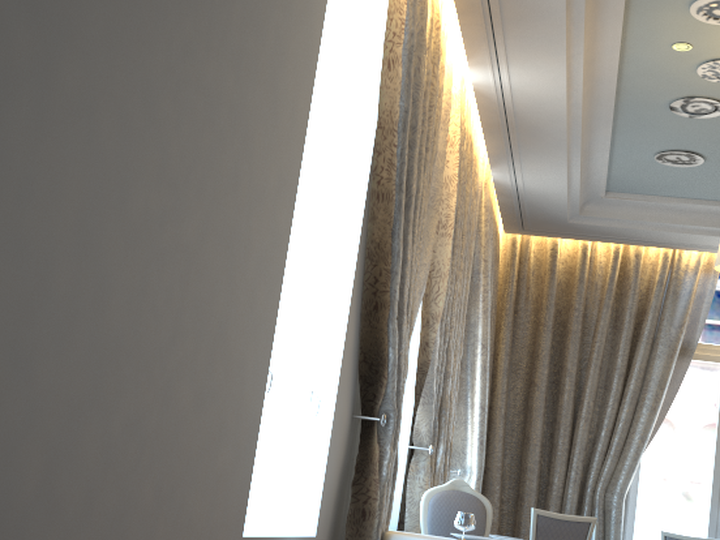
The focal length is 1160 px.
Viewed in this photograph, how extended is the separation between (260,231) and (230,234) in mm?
361

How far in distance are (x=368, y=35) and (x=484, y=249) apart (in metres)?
4.63

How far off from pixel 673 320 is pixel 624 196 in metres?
1.54

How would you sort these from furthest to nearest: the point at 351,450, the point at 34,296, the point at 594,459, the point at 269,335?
the point at 594,459
the point at 351,450
the point at 269,335
the point at 34,296

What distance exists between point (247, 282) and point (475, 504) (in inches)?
160

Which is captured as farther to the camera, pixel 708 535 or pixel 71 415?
pixel 708 535

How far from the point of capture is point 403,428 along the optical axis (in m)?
8.77

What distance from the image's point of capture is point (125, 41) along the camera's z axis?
3.02m

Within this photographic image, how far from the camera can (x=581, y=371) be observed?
12325 millimetres

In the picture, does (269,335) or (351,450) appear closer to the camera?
(269,335)

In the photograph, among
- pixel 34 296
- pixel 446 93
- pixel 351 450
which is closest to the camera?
pixel 34 296

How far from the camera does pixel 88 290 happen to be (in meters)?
2.94

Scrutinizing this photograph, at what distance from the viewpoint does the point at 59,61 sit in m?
2.67

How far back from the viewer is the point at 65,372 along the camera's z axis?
2862mm

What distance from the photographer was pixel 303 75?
4.75m

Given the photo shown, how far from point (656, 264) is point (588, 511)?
8.92 feet

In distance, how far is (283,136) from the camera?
179 inches

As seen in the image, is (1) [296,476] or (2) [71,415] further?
(1) [296,476]

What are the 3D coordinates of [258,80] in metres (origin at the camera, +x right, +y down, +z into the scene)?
(-0.36, -0.68, 4.17)

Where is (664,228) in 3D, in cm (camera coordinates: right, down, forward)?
(304, -41, 1162)

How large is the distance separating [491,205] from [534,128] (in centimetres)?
198

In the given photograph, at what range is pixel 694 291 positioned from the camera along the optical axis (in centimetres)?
1212

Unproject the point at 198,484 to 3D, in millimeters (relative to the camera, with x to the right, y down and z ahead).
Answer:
(-556, 740, 3963)
